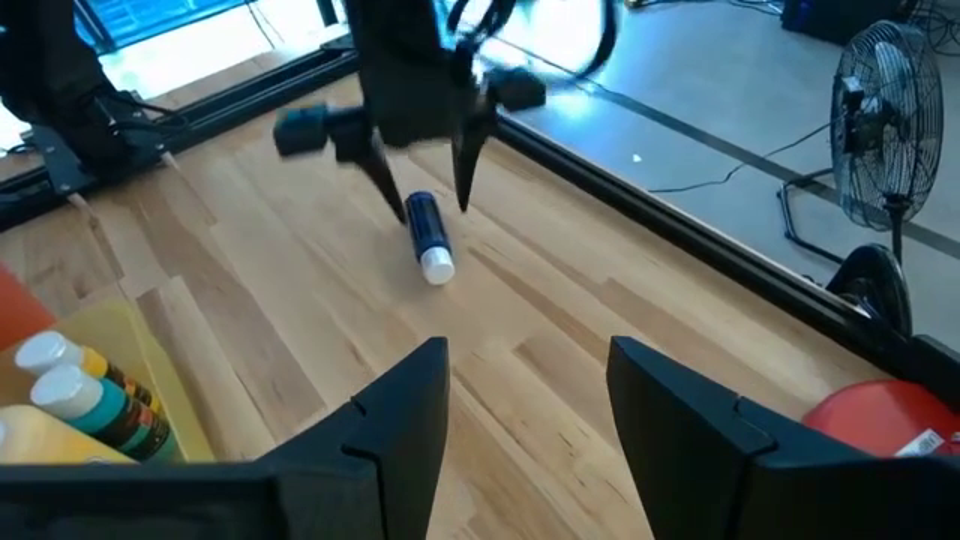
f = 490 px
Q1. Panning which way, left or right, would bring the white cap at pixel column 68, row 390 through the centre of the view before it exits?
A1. Left.

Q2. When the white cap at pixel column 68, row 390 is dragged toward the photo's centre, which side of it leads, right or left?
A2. Right.

